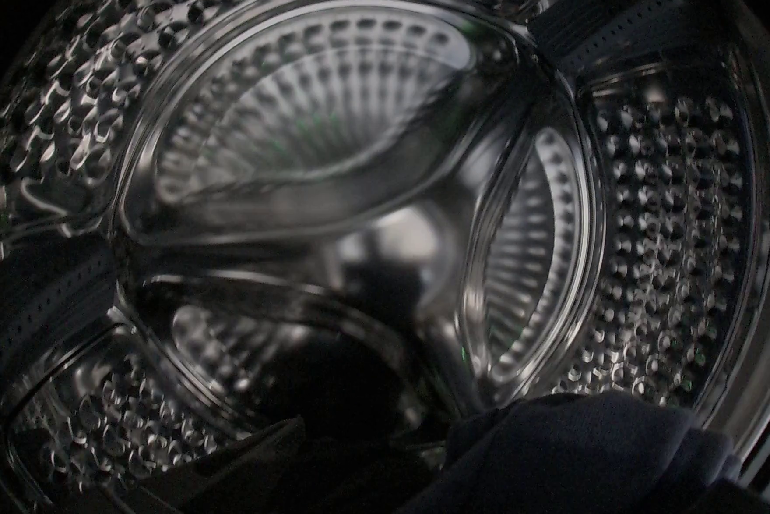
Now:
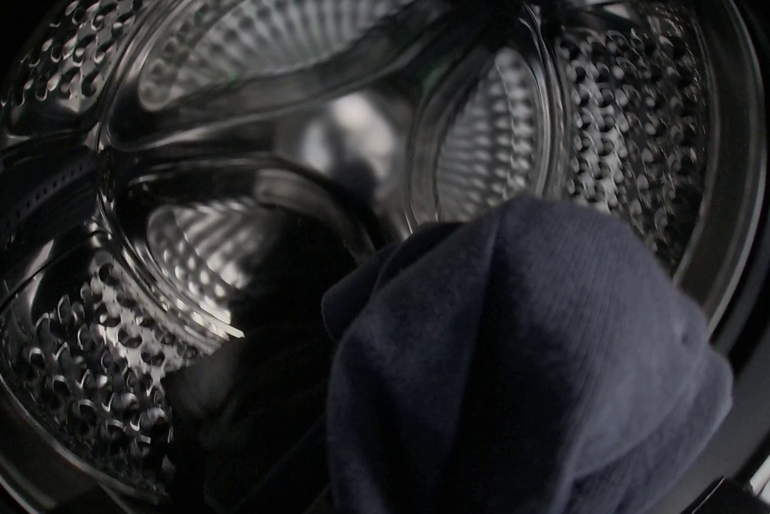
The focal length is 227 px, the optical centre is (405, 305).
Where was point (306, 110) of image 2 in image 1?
[347, 230]
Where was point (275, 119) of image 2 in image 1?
[312, 238]
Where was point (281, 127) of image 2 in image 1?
[319, 247]
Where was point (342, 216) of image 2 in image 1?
[385, 336]
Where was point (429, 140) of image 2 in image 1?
[478, 255]
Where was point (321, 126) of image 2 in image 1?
[363, 248]
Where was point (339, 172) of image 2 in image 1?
[383, 295]
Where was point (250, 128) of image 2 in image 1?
[284, 245]
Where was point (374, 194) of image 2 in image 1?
[419, 314]
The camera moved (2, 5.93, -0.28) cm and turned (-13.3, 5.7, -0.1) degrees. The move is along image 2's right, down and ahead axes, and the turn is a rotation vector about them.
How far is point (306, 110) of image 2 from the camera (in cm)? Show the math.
Same point in image 1: (347, 230)
Lens distortion: too large to triangulate
Estimated depth ≈ 12.1 cm
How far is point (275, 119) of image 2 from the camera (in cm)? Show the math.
Same point in image 1: (312, 238)
Lens distortion: too large to triangulate
Estimated depth ≈ 11.9 cm
